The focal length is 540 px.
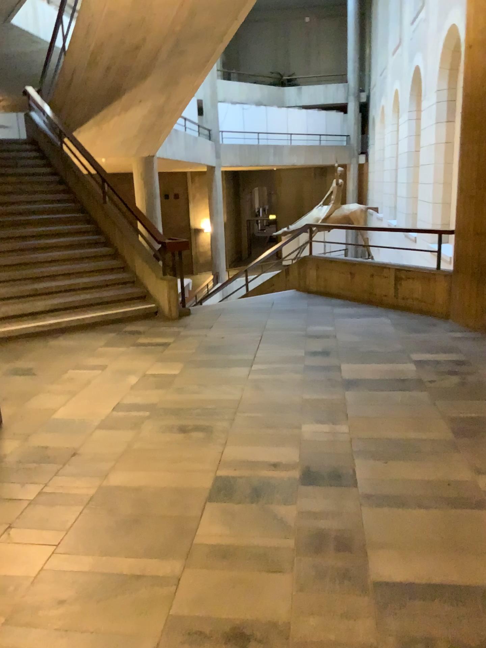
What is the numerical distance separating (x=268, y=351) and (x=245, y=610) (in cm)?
309

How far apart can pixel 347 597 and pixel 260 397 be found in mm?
2007

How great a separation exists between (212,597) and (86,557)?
0.62 meters

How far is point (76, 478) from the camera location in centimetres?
296

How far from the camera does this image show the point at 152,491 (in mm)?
2812

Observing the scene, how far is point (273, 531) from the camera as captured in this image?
2.45 meters

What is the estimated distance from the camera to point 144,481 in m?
2.91

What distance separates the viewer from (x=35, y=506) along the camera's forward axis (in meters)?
2.71

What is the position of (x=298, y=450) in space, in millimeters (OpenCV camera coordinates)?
(332, 782, 3166)

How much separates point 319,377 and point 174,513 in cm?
199

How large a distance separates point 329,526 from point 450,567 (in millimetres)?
529

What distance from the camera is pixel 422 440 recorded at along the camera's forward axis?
3.22m

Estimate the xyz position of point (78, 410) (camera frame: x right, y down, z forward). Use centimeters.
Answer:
(-117, 67, 388)

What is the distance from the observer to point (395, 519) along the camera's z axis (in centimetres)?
249

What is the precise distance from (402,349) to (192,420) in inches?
87.6

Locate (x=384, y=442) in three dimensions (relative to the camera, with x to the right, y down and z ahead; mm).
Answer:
(844, 745, 3199)

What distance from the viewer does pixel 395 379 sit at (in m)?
4.17

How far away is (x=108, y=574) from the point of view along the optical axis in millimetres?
2221
